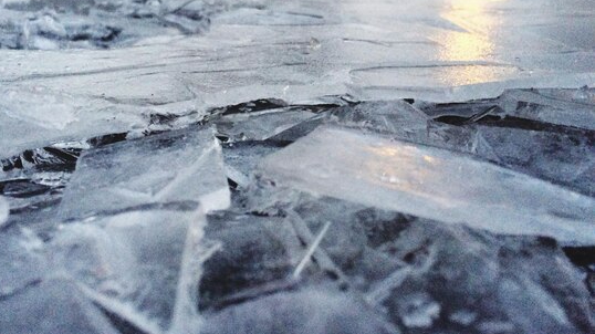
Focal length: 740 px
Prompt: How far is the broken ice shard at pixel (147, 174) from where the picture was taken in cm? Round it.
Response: 37 cm

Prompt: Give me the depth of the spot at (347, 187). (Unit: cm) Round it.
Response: 35 cm

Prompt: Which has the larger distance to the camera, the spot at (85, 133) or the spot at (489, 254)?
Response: The spot at (85, 133)

